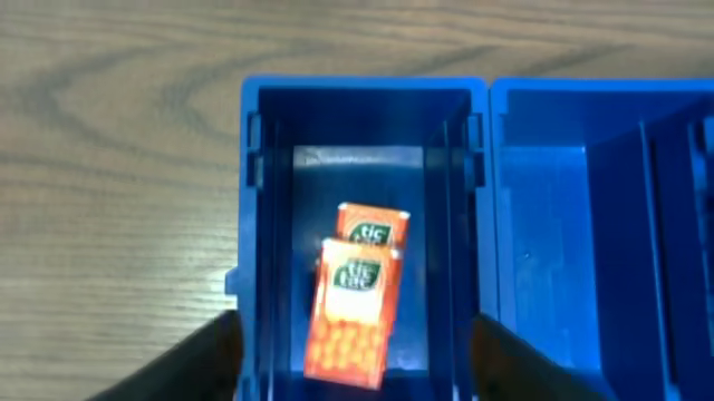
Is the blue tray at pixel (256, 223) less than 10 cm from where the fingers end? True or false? True
